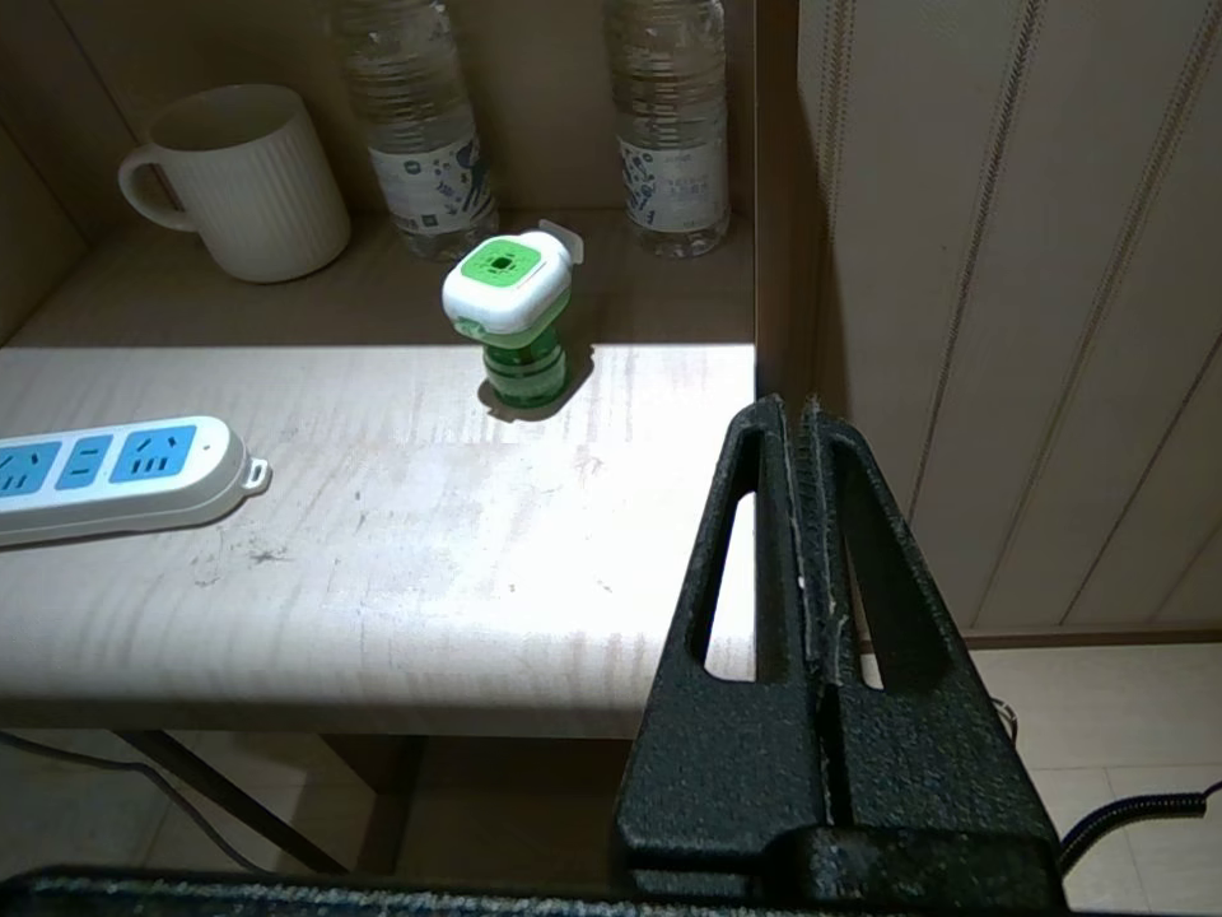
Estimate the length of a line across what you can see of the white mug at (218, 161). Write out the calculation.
True size ~ 12.0 cm
Opposite edges: (192, 95), (267, 282)
Size in the image = sqrt((267 - 192)**2 + (282 - 95)**2) = 201 px
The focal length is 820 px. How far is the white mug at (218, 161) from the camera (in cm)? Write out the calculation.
Depth = focal length * true size / size in the image = 820 * 12.0 / 201 = 49.0 cm
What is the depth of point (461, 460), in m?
0.412
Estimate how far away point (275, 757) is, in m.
1.061
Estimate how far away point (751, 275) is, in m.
0.498
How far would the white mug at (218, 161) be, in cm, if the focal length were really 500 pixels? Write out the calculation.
Depth = focal length * true size / size in the image = 500 * 12.0 / 201 = 29.9 cm
